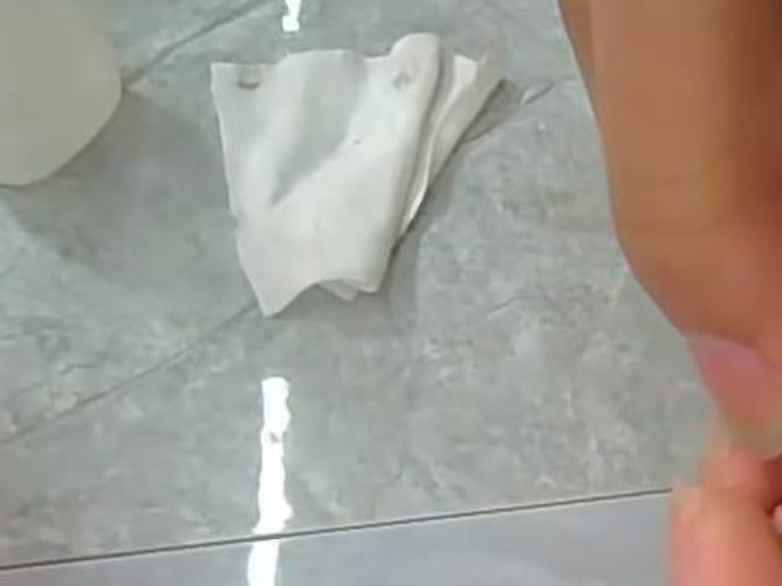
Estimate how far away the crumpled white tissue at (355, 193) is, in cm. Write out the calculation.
Edge pixels: (211, 82), (499, 82)
Physical span ≈ 5.7 cm
Apparent span = 499 − 211 = 288 px
Focal length ≈ 960 px
Depth = focal length × physical span / apparent span = 960 × 5.7 / 288 = 19.0 cm
